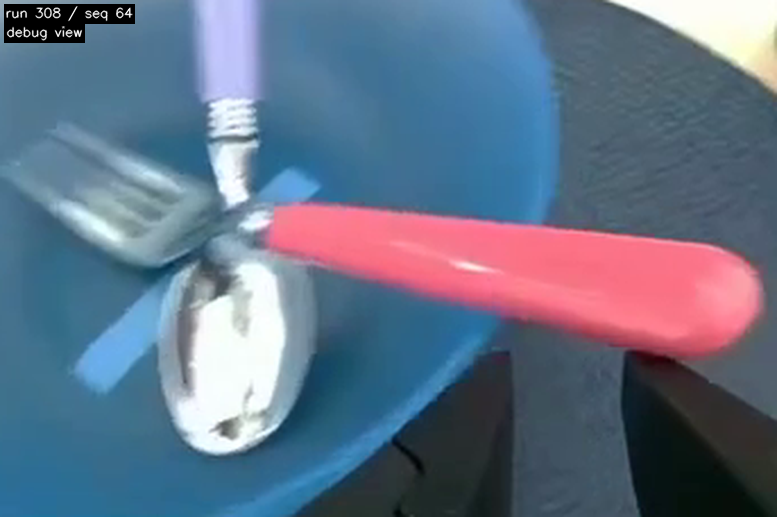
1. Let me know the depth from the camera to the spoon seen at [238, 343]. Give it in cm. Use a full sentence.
The estimated depth of the spoon seen at [238, 343] from the camera is 16.1cm.
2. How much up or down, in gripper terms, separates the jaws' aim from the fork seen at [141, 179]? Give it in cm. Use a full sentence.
The gripper's vertical error to the fork seen at [141, 179], expressed in its own frame, is 0.7cm up.
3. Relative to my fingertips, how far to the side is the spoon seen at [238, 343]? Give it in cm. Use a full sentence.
The left-right offset of the spoon seen at [238, 343] with respect to the end effector is 6.7cm to the left.
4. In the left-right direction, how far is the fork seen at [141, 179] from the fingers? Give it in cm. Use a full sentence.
Compared with the fingertips, the fork seen at [141, 179] sits off to the side by 10.1cm to the left.
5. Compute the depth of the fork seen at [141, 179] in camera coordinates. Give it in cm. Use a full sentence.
The camera sees the fork seen at [141, 179] at a depth of 18.7cm.
